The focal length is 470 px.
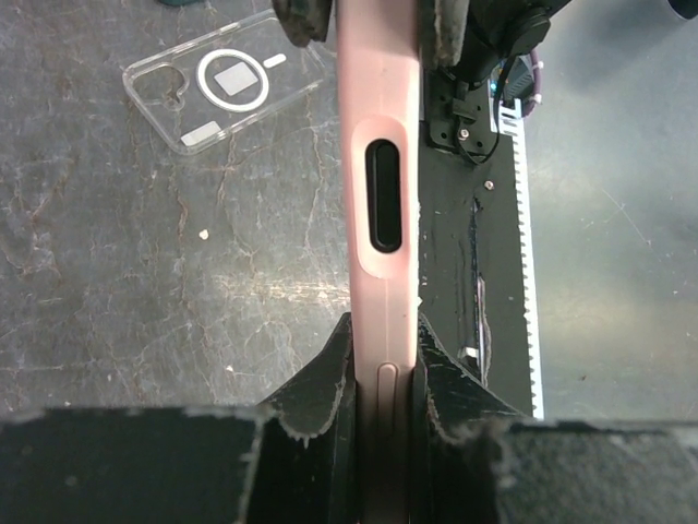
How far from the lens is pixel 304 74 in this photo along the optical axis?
41.3 centimetres

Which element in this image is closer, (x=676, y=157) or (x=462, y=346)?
(x=462, y=346)

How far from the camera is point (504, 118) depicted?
18.83 inches

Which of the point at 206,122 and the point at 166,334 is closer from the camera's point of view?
the point at 166,334

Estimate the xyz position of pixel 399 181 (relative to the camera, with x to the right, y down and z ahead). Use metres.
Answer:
(0.008, -0.012, 0.073)

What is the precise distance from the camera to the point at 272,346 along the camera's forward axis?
351 mm

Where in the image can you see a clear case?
(220, 90)

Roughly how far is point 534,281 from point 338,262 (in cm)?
19.7

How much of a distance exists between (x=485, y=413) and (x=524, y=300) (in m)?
0.39

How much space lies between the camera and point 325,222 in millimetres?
388

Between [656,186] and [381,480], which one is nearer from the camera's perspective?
[381,480]

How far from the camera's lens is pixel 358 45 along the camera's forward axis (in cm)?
6.5

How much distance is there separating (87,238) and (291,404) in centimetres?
30.2

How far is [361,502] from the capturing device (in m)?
0.10

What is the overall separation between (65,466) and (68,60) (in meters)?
0.40

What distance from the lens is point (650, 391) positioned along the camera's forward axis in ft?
1.50

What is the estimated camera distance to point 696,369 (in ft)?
1.59

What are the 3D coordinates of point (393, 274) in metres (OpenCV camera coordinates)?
(0.008, 0.002, 0.079)

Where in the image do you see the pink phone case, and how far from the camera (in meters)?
[384,142], 0.070 meters
